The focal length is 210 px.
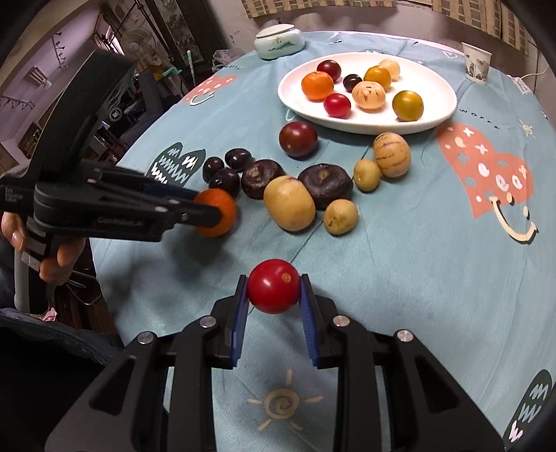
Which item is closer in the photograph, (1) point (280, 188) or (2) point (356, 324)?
(2) point (356, 324)

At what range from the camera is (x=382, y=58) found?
25.2 cm

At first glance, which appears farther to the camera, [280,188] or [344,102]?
[344,102]

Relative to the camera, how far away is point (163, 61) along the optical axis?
1459 millimetres

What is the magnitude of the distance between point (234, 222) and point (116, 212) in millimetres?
128

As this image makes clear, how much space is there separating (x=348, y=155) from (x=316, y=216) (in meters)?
0.077

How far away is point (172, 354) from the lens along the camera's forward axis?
62 mm

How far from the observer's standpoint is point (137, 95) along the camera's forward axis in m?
2.553

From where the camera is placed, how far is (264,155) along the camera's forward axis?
24.0cm

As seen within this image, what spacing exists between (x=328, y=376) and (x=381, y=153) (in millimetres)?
179

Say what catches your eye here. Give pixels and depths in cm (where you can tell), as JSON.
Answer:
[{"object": "pale lidded ceramic jar", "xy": [278, 42]}, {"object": "paper cup", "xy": [477, 63]}, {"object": "red tomato", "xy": [274, 287], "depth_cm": 10.5}]

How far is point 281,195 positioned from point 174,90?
117.85 inches

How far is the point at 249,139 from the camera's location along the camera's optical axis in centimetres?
26.5

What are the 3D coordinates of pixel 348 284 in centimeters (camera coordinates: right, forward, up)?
(5.4, 14.7, -4.2)

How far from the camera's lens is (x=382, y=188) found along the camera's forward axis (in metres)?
0.175

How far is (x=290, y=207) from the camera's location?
0.154 metres

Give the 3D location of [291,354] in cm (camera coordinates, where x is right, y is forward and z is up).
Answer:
(1.1, 13.4, -9.1)

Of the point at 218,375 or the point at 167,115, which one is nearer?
the point at 218,375
